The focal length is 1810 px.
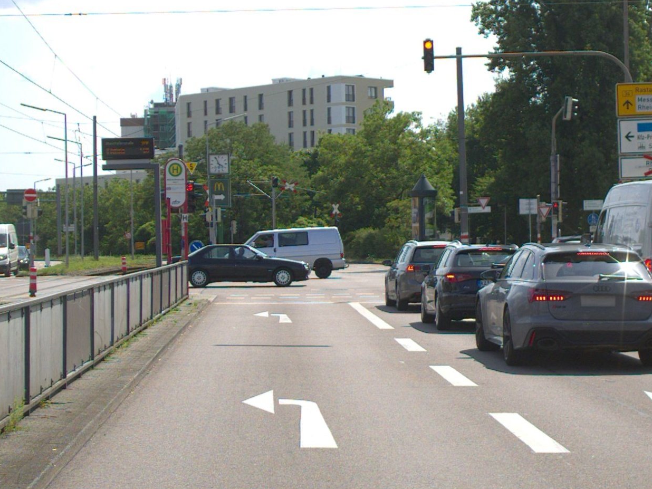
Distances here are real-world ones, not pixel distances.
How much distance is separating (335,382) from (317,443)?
531 centimetres

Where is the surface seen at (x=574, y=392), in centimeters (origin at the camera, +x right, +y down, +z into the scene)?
(241, 143, 1758)

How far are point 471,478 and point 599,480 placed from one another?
0.80 metres

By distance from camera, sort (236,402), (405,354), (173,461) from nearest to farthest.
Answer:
(173,461)
(236,402)
(405,354)

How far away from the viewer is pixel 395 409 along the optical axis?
15.9 metres

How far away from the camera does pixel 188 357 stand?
21.8m

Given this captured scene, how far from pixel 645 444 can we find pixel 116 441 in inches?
152

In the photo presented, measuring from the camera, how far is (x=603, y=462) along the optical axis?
12.3 meters

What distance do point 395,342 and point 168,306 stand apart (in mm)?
5941

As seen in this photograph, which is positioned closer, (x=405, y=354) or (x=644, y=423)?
(x=644, y=423)

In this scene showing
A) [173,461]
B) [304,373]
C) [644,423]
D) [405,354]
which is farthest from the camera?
[405,354]

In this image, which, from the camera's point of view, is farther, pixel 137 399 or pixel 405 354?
pixel 405 354

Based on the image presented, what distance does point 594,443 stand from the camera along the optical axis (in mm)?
13404

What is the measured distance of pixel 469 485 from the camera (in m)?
11.2

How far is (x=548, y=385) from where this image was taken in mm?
18276

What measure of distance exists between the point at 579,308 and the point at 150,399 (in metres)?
6.23

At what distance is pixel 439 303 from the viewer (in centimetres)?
3282

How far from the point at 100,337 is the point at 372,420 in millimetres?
4751

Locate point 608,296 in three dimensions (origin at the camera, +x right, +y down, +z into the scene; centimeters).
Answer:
(327, 60, 2103)

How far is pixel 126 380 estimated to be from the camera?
17.4 m

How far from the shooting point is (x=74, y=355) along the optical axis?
16.6 metres

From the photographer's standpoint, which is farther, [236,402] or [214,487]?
[236,402]

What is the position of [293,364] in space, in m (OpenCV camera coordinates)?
(-0.38, 1.39, 20.97)
